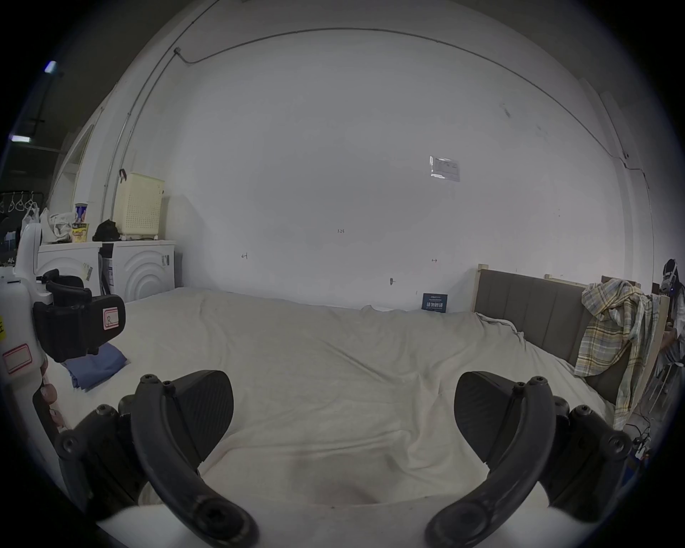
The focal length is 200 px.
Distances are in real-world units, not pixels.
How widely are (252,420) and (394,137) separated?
1562 millimetres

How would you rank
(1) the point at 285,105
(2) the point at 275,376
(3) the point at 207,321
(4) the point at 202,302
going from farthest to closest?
(1) the point at 285,105 → (4) the point at 202,302 → (3) the point at 207,321 → (2) the point at 275,376

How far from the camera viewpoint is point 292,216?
4.062ft

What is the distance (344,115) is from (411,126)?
47.4 centimetres

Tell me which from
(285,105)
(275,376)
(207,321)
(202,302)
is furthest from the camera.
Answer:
(285,105)

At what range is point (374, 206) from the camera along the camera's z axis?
1.204 meters

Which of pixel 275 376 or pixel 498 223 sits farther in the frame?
pixel 498 223

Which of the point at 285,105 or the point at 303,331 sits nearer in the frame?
the point at 303,331

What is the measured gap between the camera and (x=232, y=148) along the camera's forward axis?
120.3 centimetres

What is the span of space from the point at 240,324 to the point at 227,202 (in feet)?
3.199

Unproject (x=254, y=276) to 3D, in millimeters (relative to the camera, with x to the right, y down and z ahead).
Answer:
(-595, 14, 1292)

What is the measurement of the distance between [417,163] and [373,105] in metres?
0.558

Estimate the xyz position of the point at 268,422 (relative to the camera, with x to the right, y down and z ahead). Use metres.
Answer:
(-0.145, 0.289, 0.311)

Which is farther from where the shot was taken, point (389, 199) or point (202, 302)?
point (389, 199)

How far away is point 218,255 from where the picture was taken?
4.253 feet

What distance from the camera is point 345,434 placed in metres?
0.306

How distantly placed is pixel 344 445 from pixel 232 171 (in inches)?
64.30

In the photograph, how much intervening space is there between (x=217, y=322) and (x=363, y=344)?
59.0 centimetres

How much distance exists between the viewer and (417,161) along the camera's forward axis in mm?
1154

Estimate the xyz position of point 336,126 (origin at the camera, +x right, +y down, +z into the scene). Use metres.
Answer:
(-0.043, -1.012, 1.153)

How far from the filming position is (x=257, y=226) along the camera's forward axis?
1257 mm

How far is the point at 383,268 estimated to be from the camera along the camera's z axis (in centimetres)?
124.2

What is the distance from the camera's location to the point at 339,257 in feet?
4.096
